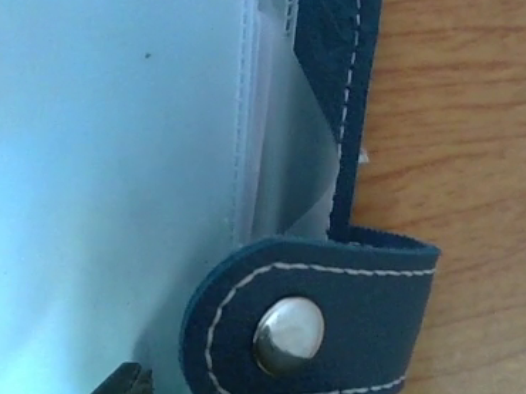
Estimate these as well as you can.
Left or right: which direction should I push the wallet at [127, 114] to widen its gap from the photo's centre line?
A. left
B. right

A.

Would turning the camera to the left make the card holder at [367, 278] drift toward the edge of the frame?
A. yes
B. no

A.

